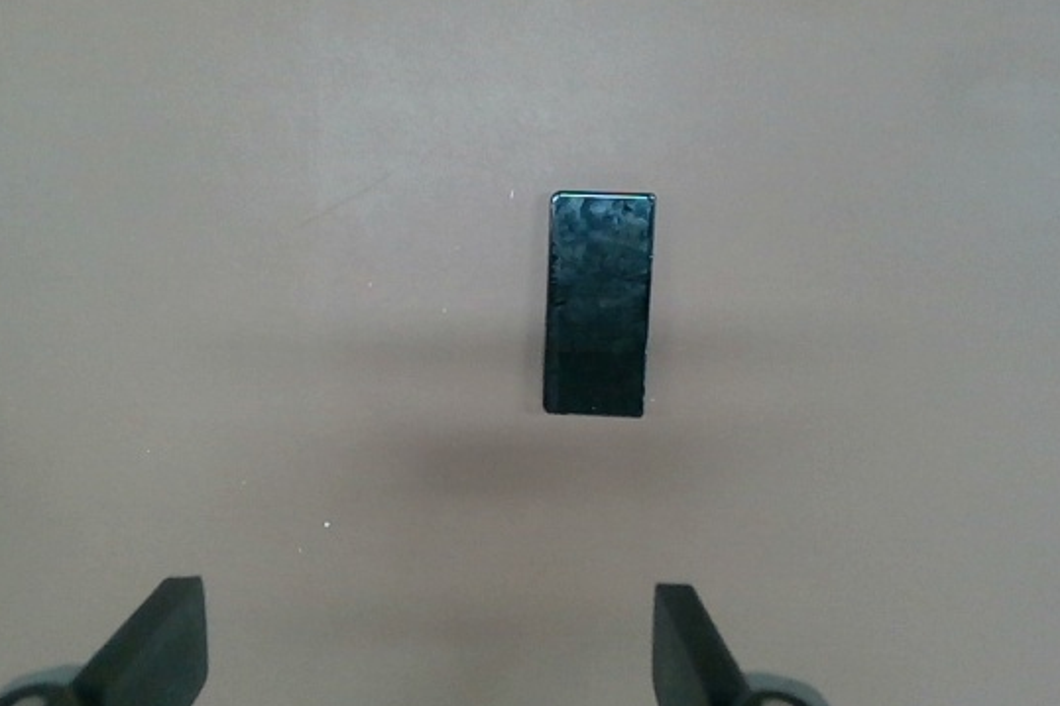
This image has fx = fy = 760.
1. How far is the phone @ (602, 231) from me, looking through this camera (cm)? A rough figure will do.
52 cm
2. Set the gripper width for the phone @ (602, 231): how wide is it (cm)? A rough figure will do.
7 cm
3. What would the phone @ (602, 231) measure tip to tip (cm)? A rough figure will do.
15 cm
